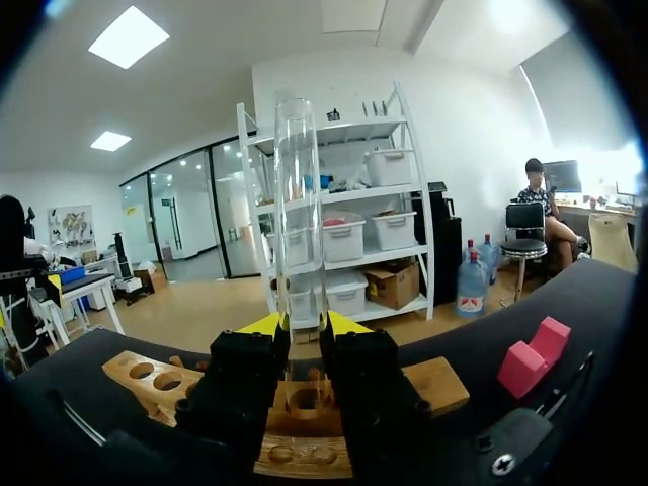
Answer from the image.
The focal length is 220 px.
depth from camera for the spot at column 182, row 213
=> Looks like 352.6 cm.
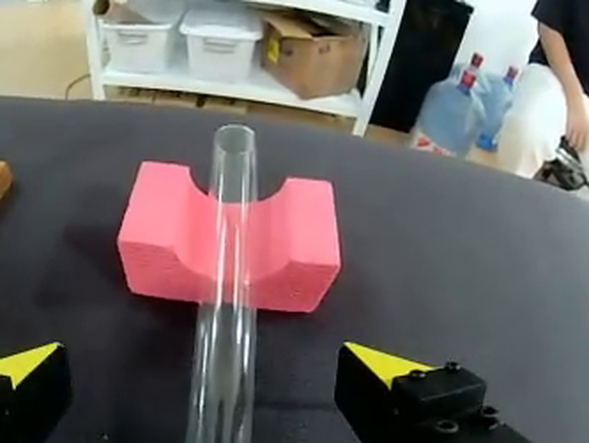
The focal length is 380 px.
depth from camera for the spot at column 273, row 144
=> Looks like 23.2 cm.
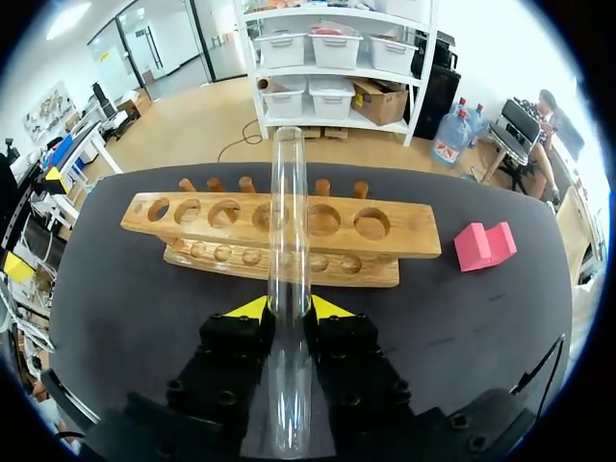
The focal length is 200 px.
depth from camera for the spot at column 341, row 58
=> Looks like 85.7 cm.
